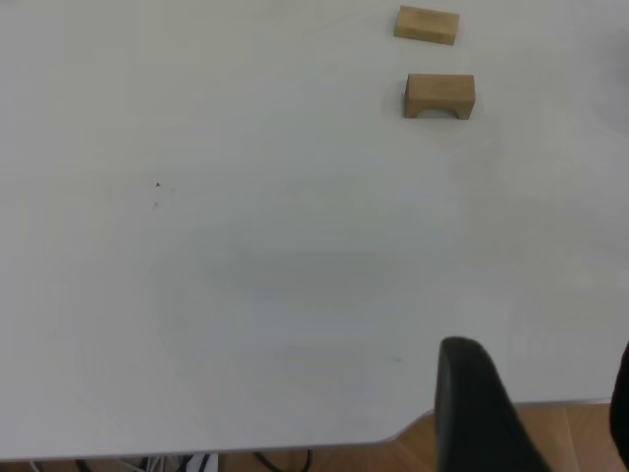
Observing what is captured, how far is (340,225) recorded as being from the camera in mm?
541

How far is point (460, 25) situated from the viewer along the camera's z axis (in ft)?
2.092

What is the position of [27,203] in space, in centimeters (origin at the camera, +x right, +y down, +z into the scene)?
(-27.0, -3.7, 55.9)

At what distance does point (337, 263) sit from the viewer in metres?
0.526

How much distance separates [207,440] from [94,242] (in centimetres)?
20.4

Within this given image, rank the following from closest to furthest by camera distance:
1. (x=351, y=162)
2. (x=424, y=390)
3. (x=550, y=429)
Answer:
(x=424, y=390) → (x=351, y=162) → (x=550, y=429)

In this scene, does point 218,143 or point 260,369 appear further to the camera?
point 218,143

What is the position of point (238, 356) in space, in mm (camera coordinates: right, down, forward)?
(-68, 93, 494)

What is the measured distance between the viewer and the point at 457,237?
53.4 cm

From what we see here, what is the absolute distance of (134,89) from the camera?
0.611 m

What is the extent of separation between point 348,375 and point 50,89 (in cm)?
41.4

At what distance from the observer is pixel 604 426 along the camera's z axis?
1.402 m

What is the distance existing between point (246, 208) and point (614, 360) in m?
0.335

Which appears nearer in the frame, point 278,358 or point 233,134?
point 278,358

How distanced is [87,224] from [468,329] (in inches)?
13.67

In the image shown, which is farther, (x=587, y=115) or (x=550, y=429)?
(x=550, y=429)

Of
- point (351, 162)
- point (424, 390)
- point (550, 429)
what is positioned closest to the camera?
point (424, 390)

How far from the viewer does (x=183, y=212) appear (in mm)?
551

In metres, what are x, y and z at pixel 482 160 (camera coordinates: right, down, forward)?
(0.151, -0.078, 0.567)

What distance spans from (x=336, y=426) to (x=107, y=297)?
0.729 ft

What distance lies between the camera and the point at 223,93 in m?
0.607

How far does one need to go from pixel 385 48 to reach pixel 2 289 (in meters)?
0.431

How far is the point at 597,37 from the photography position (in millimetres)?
627
